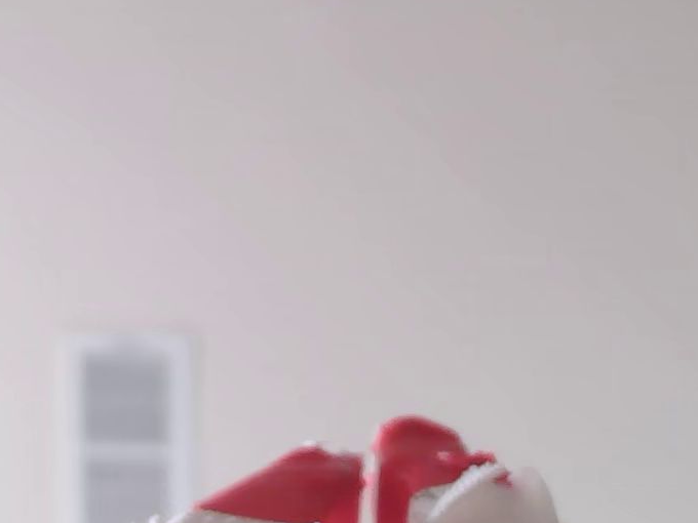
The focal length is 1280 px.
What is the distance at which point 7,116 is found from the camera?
1006mm

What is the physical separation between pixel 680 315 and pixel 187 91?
0.455 m

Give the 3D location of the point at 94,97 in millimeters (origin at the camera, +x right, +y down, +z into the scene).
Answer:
(-205, -132, 1008)

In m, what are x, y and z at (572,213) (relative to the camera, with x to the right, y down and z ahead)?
(0.185, -0.038, 1.039)

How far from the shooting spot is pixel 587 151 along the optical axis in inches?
40.70

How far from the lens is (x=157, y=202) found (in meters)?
1.021

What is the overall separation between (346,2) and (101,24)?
0.655 ft

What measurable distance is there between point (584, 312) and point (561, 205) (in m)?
0.092

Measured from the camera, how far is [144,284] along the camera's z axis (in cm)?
102.8

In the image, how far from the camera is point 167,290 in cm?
103.0

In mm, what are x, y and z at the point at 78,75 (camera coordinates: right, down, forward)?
(-218, -151, 1005)

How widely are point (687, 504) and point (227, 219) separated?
47.6 cm

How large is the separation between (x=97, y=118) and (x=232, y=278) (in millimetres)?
171

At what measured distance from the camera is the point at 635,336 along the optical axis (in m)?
1.053

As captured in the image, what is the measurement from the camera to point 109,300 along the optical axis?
3.374 feet

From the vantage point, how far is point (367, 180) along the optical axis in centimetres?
102.8

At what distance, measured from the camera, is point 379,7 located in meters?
1.013

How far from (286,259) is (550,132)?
0.240 meters
